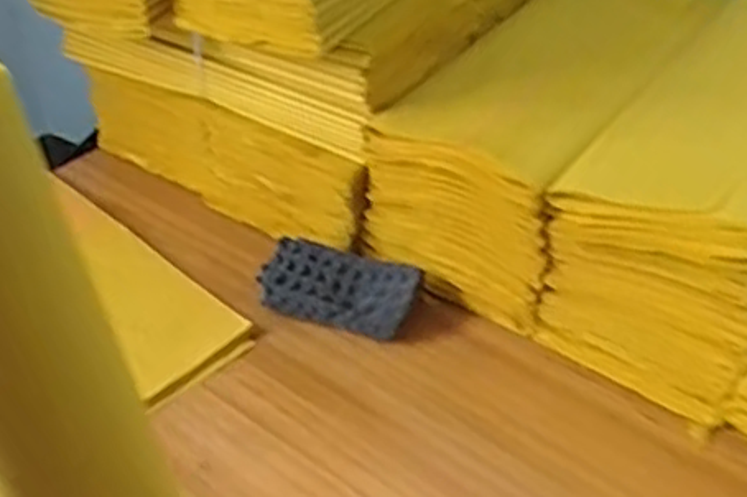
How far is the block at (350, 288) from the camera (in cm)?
62.4
